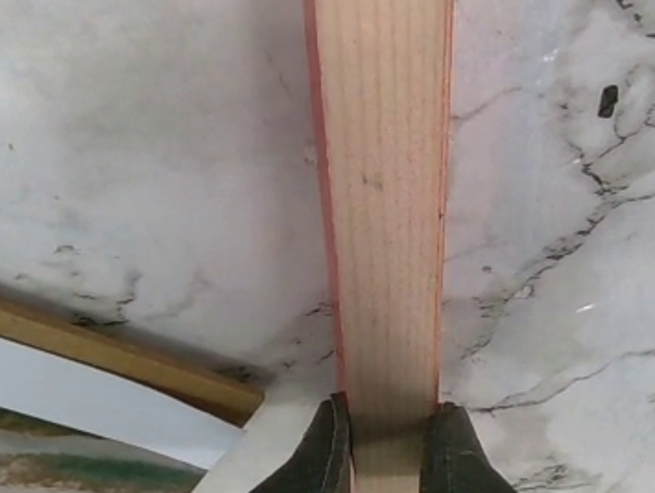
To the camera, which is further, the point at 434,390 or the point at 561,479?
the point at 561,479

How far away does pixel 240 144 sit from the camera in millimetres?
118

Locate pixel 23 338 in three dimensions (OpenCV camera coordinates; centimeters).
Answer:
(-5.0, 1.6, 12.8)

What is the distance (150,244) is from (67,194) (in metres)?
0.015

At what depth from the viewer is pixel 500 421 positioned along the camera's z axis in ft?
0.551

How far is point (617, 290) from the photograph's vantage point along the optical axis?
5.79 inches

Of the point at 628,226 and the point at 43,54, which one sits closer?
the point at 43,54

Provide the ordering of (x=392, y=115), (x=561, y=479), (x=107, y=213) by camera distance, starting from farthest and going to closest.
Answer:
(x=561, y=479) → (x=107, y=213) → (x=392, y=115)

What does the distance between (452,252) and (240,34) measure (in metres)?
0.054

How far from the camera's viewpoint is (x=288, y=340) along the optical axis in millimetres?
143

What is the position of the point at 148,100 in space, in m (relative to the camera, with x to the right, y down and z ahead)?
(-0.025, -0.021, 0.112)

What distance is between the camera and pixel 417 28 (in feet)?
0.310

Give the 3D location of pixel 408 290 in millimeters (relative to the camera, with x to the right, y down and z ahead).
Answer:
(13, 7, 114)

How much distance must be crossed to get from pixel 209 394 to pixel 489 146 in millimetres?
69

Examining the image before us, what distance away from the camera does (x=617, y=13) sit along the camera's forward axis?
0.112m

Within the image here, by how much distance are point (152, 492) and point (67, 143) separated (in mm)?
77

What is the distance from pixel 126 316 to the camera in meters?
0.134

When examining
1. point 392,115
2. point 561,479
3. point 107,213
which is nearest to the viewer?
point 392,115

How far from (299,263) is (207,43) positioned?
41 mm

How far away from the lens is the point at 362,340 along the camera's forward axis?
120mm

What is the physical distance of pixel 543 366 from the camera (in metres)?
0.158
